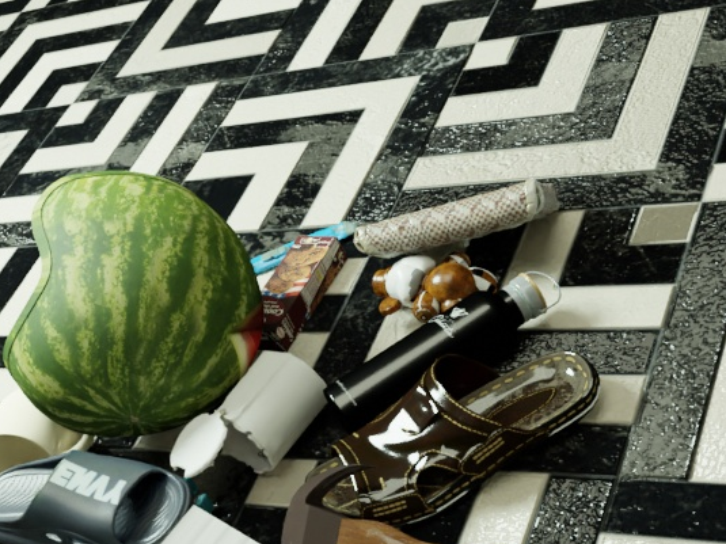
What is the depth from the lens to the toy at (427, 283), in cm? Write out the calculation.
Edges: (383, 315), (483, 268)
Actual size parallel to the image plane ≈ 10.7 cm
Size in pixels = sqrt((483 - 383)^2 + (315 - 268)^2) = 110 px
Focal length ≈ 1250 px
Distance = focal length * actual size / size in pixels = 1250 * 10.7 / 110 = 121.6 cm
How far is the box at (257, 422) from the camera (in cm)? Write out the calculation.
Edges: (185, 477), (305, 361)
Actual size parallel to the image plane ≈ 15.4 cm
Size in pixels = sqrt((305 - 185)^2 + (477 - 361)^2) = 167 px
Distance = focal length * actual size / size in pixels = 1250 * 15.4 / 167 = 115.3 cm
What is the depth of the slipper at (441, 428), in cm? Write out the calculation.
Edges: (331, 510), (571, 351)
Actual size parallel to the image plane ≈ 24.3 cm
Size in pixels = sqrt((571 - 331)^2 + (510 - 351)^2) = 288 px
Distance = focal length * actual size / size in pixels = 1250 * 24.3 / 288 = 105.5 cm
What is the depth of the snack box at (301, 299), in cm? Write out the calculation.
Edges: (334, 237), (263, 346)
Actual size parallel to the image plane ≈ 13.7 cm
Size in pixels = sqrt((334 - 263)^2 + (346 - 237)^2) = 130 px
Distance = focal length * actual size / size in pixels = 1250 * 13.7 / 130 = 131.7 cm
